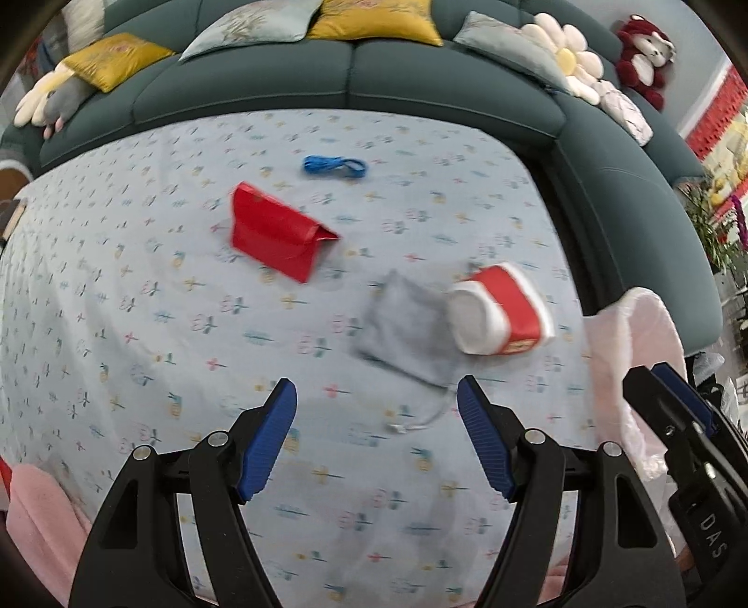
The real width of the grey cloth near (x=406, y=332) is roughly 10 cm.
Going straight from the grey cloth near (x=406, y=332) to the pale blue flowered cloth near (x=139, y=330) covers 24 cm.
The red paper near (x=281, y=237) appears at a camera distance of 22 cm.
